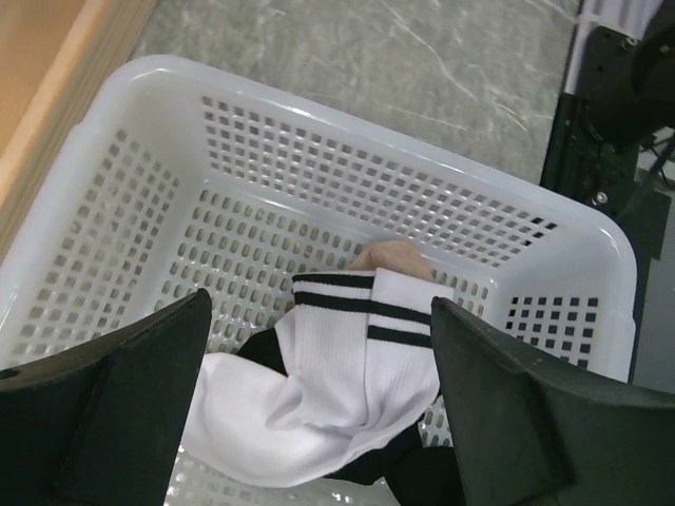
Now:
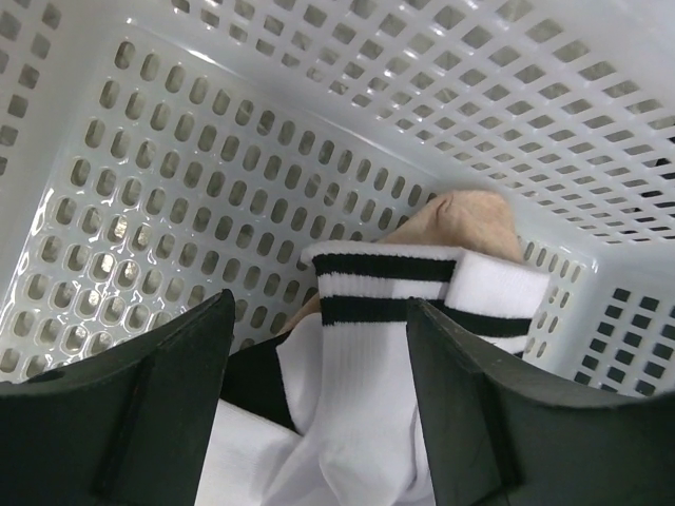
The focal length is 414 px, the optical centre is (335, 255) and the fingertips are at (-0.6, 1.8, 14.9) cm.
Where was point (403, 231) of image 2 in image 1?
[350, 266]
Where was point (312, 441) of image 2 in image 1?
[293, 377]
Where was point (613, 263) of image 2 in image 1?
[505, 281]
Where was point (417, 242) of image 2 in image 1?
[355, 270]
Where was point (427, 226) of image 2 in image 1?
[364, 262]
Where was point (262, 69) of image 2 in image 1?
[278, 197]
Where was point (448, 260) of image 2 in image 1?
[372, 276]
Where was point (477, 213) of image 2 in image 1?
[393, 253]
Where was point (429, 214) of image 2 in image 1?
[365, 256]
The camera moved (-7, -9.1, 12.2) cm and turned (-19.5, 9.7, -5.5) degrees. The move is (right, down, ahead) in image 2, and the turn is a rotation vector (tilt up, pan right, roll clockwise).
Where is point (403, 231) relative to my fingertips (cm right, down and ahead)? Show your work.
Same point in image 1: (350, 266)
Lens distortion: small
Without the rotation = (350, 266) rotated by (19.5, -9.7, 5.5) degrees = (284, 118)
Disparity in x = 284 - 403 = -119 px
Pixels from centre = 284 - 335 = -51 px
Depth = (focal length * move right - pixels from centre * move ahead) / disparity = (414 * (-7) - (-51) * 12.2) / (-119) = (-2898 - (-622.2)) / (-119) = -2275.8 / (-119) = 19.1 cm
Right of the camera = (x - centre x) * depth / focal length = (403 - 335) * 19.1 / 414 = 3.1 cm
Down from the camera = (y - centre y) * depth / focal length = (231 - 255) * 19.1 / 414 = -1.1 cm
Offset = (right, down, depth) - fingertips = (3.1, -1.1, 19.1) - (-0.6, 1.8, 14.9) = (3.7, -2.9, 4.2) cm
Between the fingers? no
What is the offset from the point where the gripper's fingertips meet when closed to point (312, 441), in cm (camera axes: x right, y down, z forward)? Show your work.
Same point in image 1: (293, 377)
Lens distortion: small
Without the rotation = (293, 377) rotated by (19.5, -9.7, 5.5) degrees = (218, 226)
Disparity in y = 226 - 441 = -215 px
Pixels from centre = 226 - 255 = -29 px
Depth = (focal length * move down - pixels from centre * move ahead) / disparity = (414 * (-9.1) - (-29) * 12.2) / (-215) = (-3767.4 - (-353.8)) / (-215) = -3413.6 / (-215) = 15.9 cm
Right of the camera = (x - centre x) * depth / focal length = (312 - 335) * 15.9 / 414 = -0.9 cm
Down from the camera = (y - centre y) * depth / focal length = (441 - 255) * 15.9 / 414 = 7.1 cm
Offset = (right, down, depth) - fingertips = (-0.9, 7.1, 15.9) - (-0.6, 1.8, 14.9) = (-0.3, 5.3, 1.0) cm
Between the fingers? no
